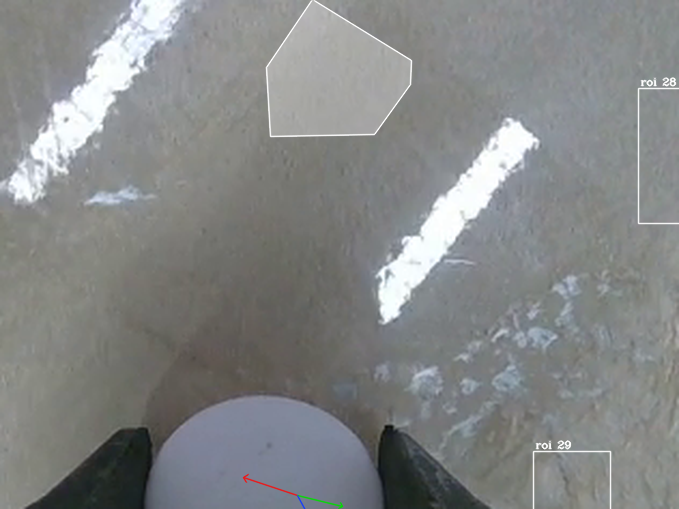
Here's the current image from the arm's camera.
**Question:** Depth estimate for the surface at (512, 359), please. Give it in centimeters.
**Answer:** 15.7cm

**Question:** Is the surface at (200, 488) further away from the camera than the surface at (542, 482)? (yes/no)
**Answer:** no

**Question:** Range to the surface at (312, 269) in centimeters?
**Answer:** 15.0cm

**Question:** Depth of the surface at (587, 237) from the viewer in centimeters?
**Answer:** 15.6cm

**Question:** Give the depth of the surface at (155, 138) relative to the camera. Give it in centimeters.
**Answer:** 14.3cm

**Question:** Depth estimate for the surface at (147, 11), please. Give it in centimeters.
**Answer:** 14.1cm

